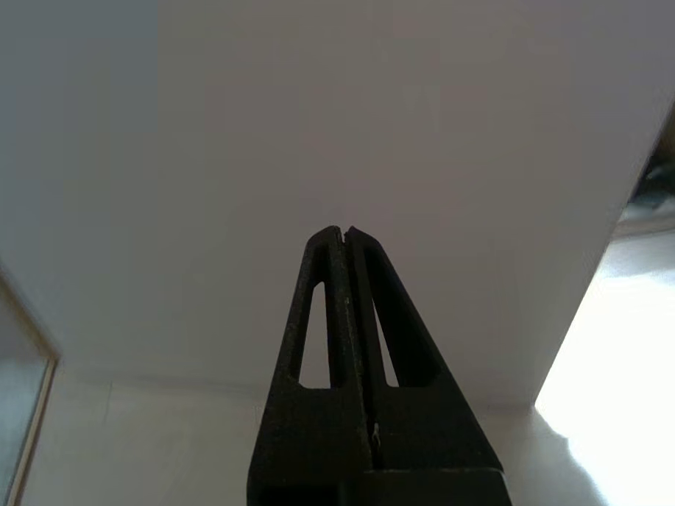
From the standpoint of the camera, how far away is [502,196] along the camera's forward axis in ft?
2.000

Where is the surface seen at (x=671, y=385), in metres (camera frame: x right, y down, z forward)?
(0.642, 0.256, 0.969)

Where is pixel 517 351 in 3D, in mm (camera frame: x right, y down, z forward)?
(291, 163, 806)

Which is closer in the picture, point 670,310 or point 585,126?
point 585,126

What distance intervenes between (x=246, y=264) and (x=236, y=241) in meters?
0.044

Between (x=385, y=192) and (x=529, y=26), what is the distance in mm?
232

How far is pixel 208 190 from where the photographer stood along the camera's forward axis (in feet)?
2.065

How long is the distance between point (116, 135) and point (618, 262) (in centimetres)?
115.0

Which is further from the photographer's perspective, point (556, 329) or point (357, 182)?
point (556, 329)

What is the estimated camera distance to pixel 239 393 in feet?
3.093

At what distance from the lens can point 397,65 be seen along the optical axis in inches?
20.01

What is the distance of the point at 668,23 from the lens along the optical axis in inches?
18.61

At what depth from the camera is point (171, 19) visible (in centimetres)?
49.0

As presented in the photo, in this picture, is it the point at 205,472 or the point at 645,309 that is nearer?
the point at 205,472

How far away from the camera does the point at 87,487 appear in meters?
0.801

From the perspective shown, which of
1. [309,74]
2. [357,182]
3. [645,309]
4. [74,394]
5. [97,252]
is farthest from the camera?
[645,309]

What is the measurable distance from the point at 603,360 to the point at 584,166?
591 mm

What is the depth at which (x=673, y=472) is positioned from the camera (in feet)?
2.783

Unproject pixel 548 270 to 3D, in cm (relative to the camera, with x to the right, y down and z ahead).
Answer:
(28.9, 2.5, 68.7)

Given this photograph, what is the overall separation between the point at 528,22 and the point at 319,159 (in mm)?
256

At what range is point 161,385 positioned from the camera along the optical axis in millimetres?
952

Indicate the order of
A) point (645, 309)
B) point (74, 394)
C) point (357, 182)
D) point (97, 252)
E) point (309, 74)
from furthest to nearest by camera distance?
point (645, 309)
point (74, 394)
point (97, 252)
point (357, 182)
point (309, 74)

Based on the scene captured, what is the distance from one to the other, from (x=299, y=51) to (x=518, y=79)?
0.744ft
